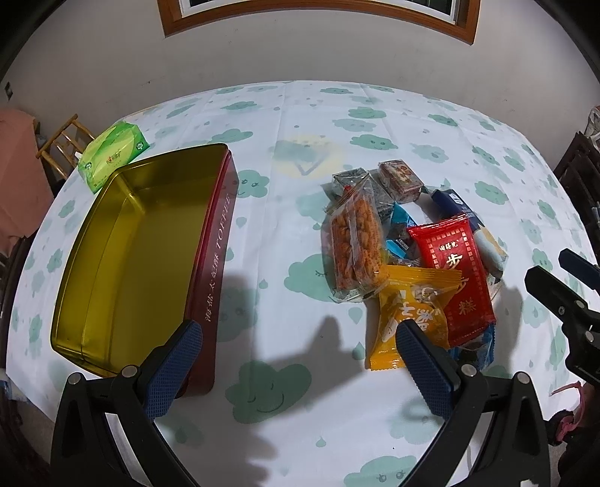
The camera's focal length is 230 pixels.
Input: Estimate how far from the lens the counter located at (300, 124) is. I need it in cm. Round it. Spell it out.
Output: Thirty-one centimetres
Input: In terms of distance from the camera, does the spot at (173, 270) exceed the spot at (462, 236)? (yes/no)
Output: Yes
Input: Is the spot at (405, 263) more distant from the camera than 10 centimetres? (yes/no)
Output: Yes
